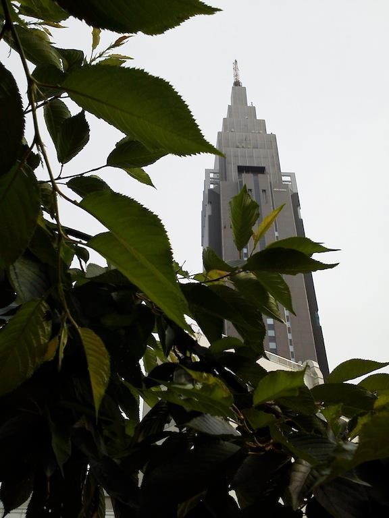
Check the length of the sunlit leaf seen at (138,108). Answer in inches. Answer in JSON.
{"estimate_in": 3.8}
